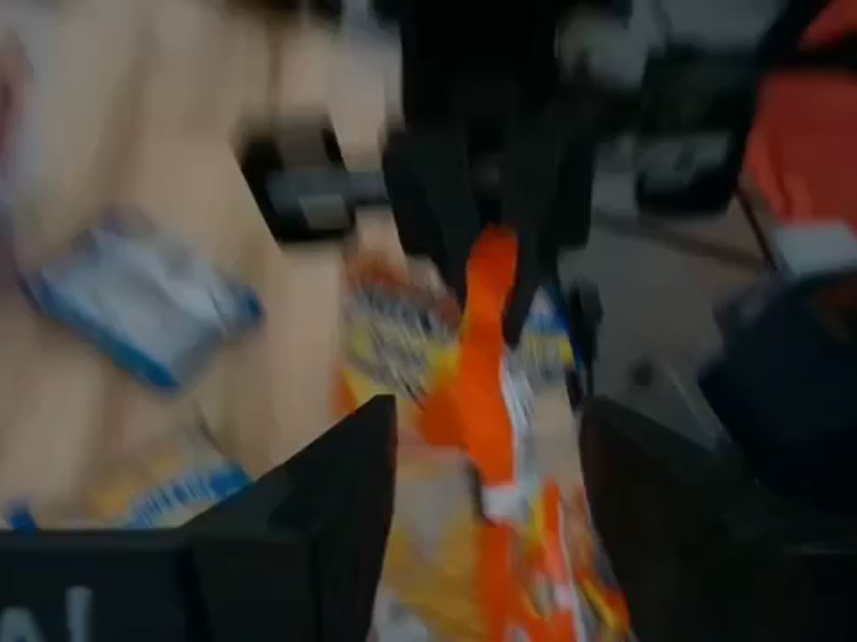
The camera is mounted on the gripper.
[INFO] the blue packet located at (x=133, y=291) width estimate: 14 cm
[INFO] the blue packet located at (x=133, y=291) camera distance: 45 cm
